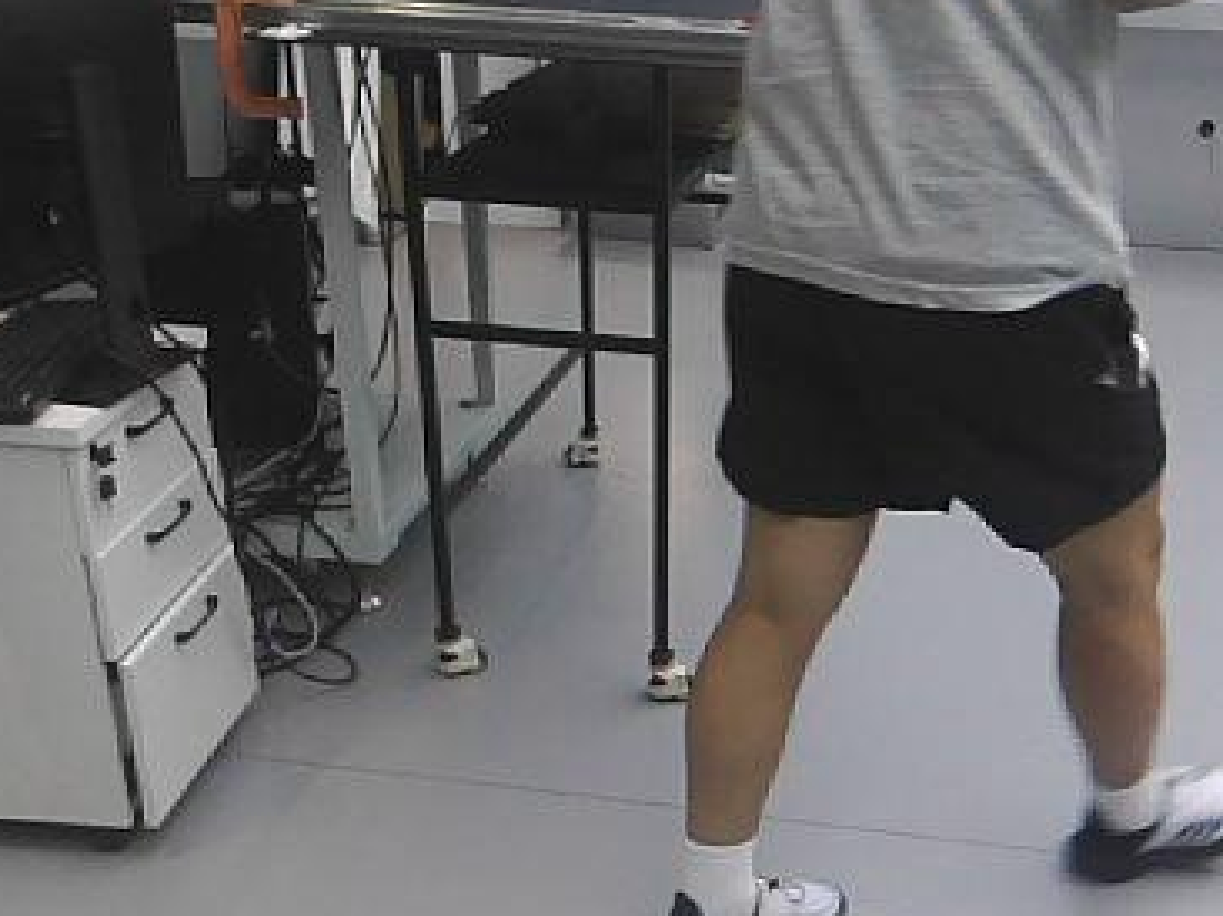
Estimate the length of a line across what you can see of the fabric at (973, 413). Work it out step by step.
Physical size ≈ 41.7 cm
Edge pixels: (730, 401), (1164, 424)
Apparent size = √((1164 − 730)² + (424 − 401)²) = 435 px
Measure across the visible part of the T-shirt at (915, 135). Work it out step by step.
Physical size ≈ 32.8 cm
Edge pixels: (743, 135), (1114, 135)
Apparent size = 1114 − 743 = 371 px
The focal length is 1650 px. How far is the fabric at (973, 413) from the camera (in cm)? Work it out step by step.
Distance = focal length × physical size / apparent size = 1650 × 41.7 / 435 = 158.2 cm
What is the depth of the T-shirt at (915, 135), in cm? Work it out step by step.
Distance = focal length × physical size / apparent size = 1650 × 32.8 / 371 = 145.9 cm
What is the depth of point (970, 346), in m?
1.486
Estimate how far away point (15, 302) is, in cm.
194.0
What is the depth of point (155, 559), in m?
2.124
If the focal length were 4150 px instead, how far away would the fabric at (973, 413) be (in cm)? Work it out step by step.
Distance = focal length × physical size / apparent size = 4150 × 41.7 / 435 = 397.8 cm
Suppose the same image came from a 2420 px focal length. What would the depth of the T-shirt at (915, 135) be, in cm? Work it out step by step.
Distance = focal length × physical size / apparent size = 2420 × 32.8 / 371 = 214.0 cm
